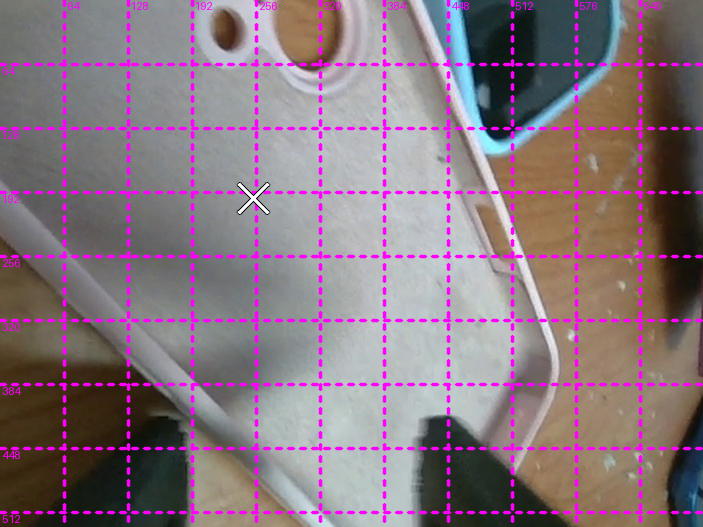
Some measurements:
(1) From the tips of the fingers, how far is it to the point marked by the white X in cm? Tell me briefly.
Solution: 4.2 cm.
